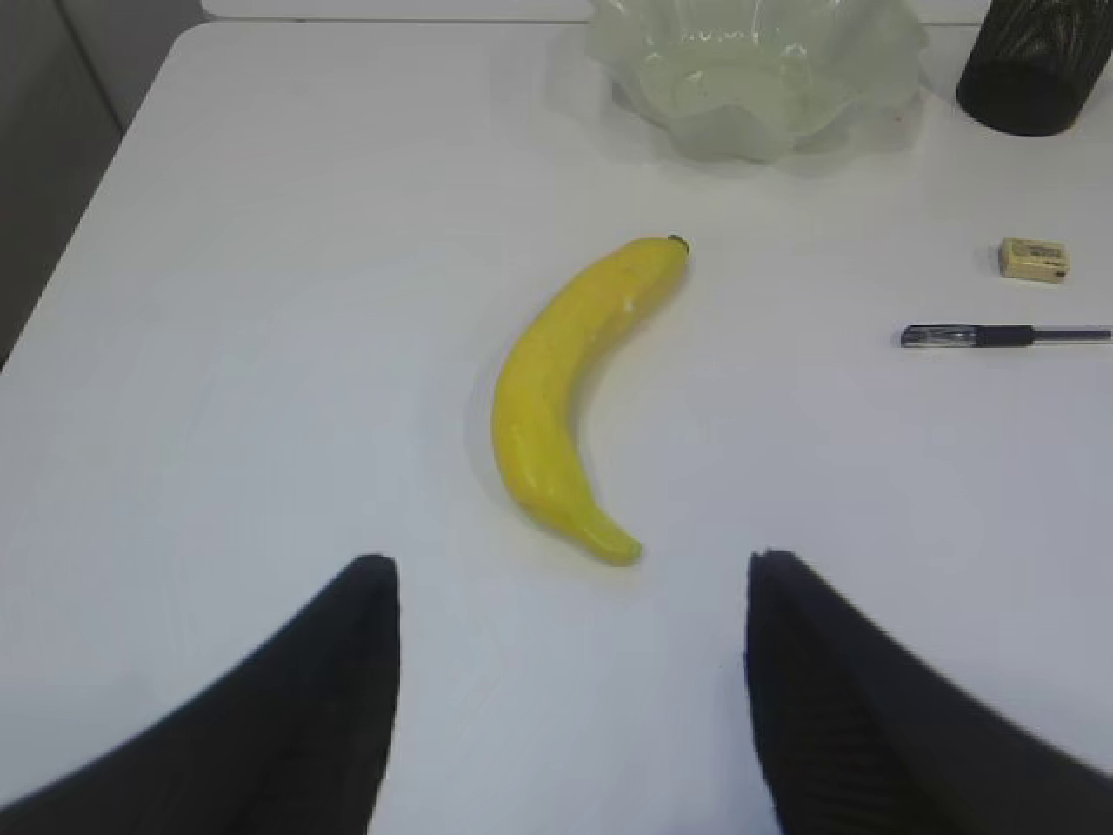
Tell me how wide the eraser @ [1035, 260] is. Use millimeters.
around 24 mm
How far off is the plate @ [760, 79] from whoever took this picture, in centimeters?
around 60.8 cm
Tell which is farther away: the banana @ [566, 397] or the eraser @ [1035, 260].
the eraser
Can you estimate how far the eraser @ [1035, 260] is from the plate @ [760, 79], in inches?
around 9.1 in
